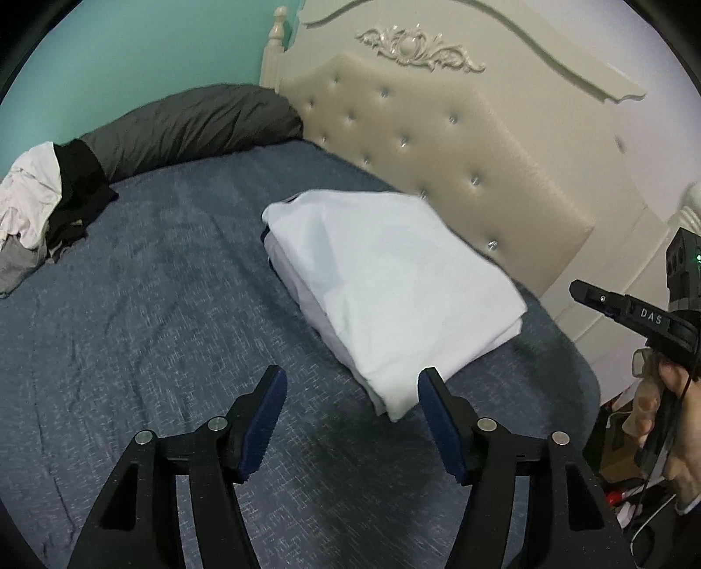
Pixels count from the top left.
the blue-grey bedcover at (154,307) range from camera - 32.3 cm
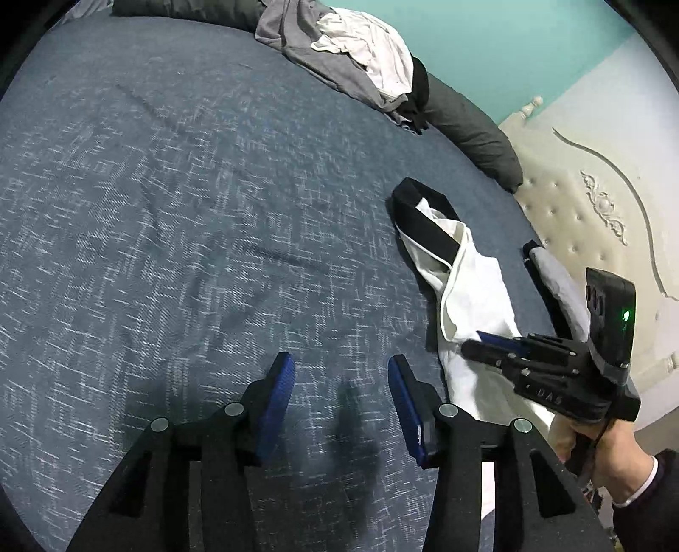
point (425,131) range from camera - 68.5 cm
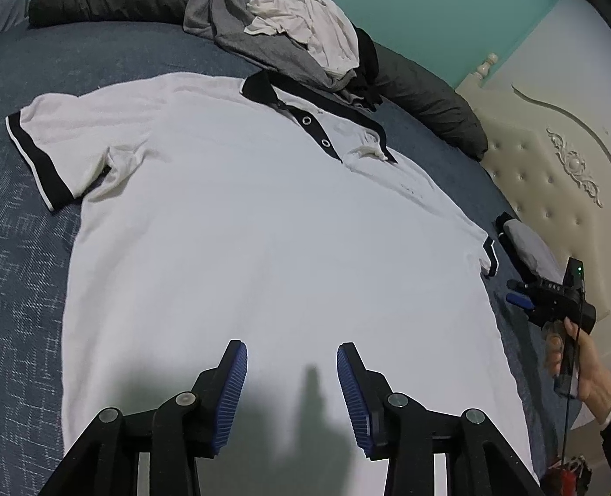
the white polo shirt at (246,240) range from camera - 17.9 cm
